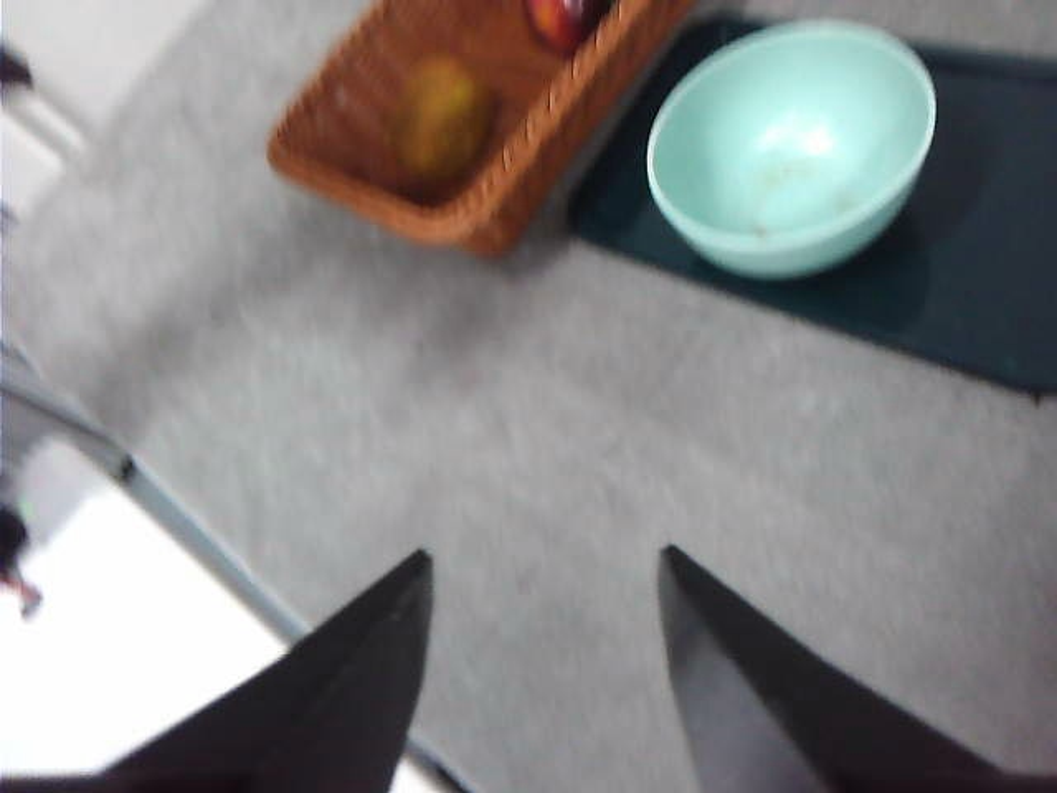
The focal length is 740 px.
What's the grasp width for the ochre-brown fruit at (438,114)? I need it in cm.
5 cm
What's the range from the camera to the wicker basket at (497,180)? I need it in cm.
38 cm
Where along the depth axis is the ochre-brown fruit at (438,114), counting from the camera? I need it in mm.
434 mm
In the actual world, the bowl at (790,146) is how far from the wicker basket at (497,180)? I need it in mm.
152 mm
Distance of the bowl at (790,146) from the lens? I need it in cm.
39 cm
